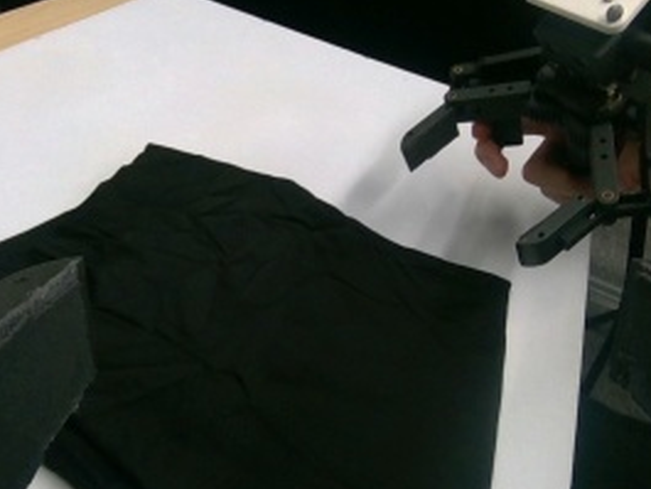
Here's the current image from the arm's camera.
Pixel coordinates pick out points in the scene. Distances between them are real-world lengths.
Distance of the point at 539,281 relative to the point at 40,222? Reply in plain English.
The vector from the point at 40,222 to the point at 539,281 has a length of 32.2cm.
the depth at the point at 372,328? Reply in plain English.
The point at 372,328 has a depth from the camera of 29.4cm.
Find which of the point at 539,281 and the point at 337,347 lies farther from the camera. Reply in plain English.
Depth comparison of the point at 539,281 and the point at 337,347: the farther is the point at 539,281.
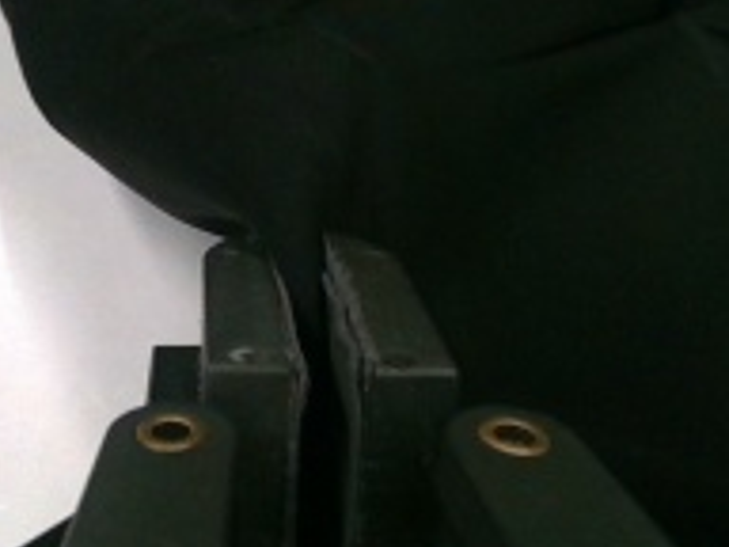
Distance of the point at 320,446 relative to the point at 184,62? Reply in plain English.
The vector from the point at 184,62 to the point at 320,446 has a length of 6.5cm.
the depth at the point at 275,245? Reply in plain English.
The point at 275,245 has a depth from the camera of 9.5cm.
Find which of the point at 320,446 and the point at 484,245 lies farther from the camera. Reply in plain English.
Depth comparison of the point at 320,446 and the point at 484,245: the farther is the point at 484,245.
